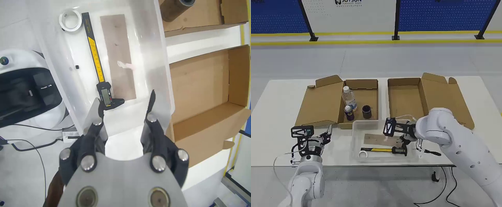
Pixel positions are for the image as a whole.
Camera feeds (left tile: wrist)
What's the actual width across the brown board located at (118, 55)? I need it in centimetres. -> around 5.8cm
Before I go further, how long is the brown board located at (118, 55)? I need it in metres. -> around 0.210m
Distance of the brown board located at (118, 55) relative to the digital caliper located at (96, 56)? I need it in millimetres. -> around 55mm
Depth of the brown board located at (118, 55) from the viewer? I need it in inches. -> around 9.4in
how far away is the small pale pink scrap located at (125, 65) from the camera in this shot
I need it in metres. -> around 0.248m
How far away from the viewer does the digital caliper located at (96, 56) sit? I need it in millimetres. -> around 223mm
